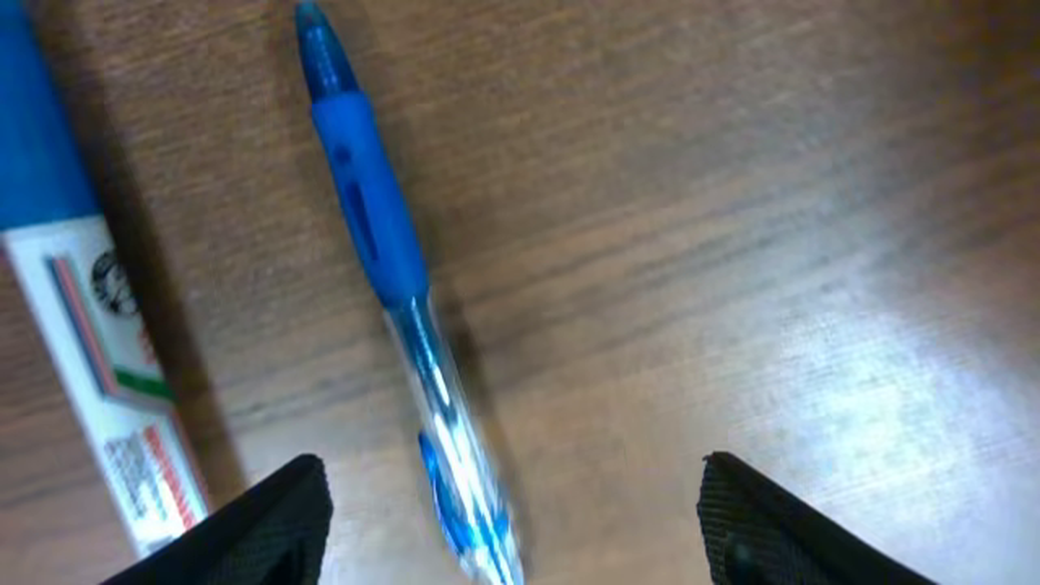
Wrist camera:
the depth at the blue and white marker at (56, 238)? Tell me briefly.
Close to 3.7 inches.
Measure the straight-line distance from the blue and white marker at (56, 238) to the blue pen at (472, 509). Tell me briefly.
3.9 inches or so.
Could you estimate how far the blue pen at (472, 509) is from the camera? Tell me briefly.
Maybe 4.9 inches.
